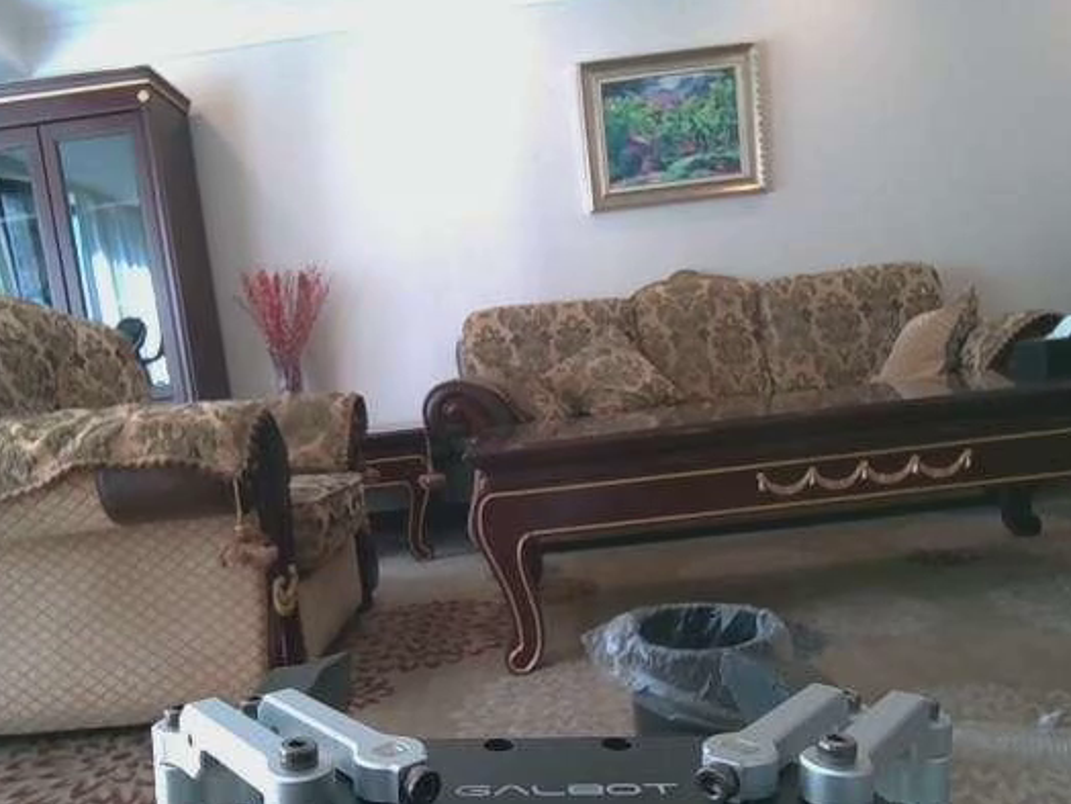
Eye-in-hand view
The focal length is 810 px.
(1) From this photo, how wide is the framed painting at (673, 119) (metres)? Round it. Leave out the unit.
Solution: 0.79
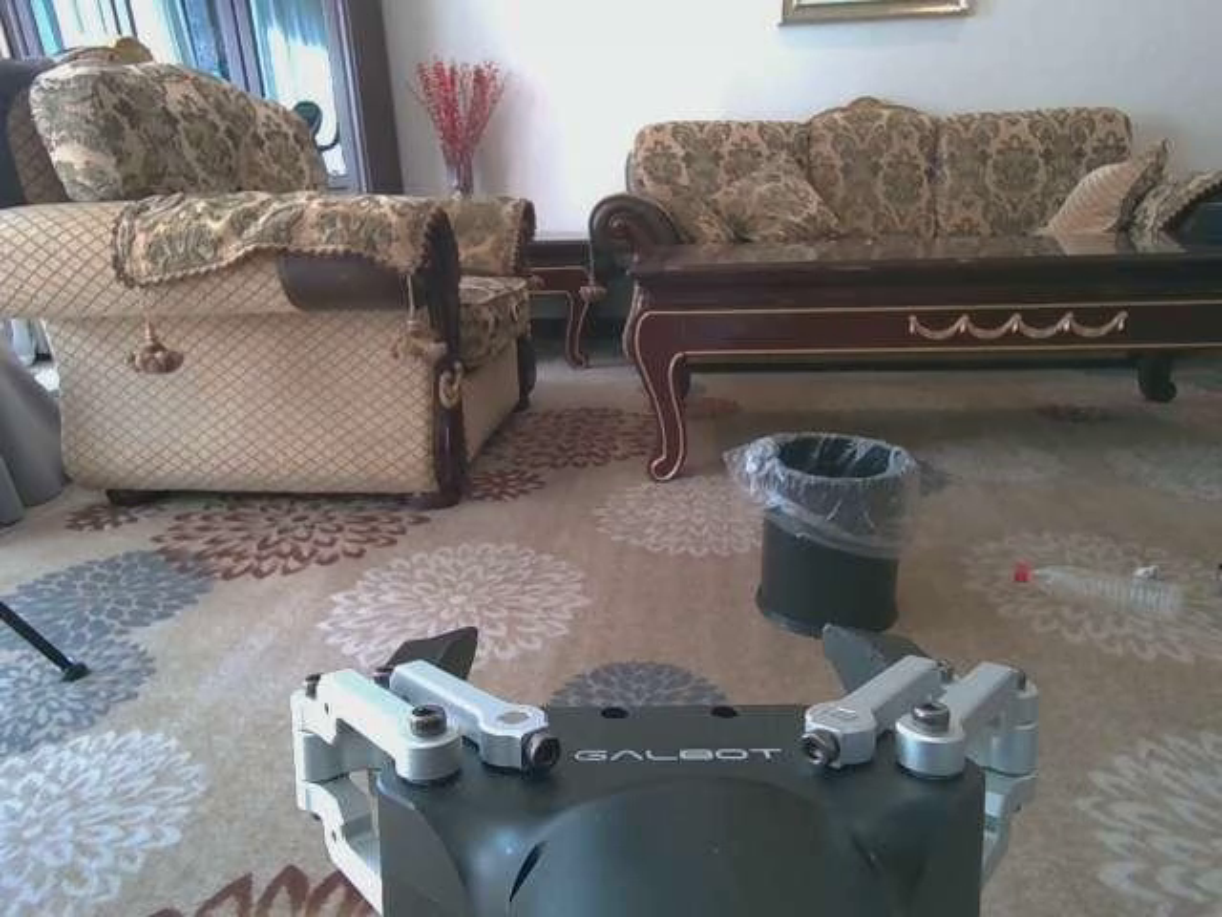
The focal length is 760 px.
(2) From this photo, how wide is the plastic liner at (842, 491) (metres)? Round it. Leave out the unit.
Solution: 0.29
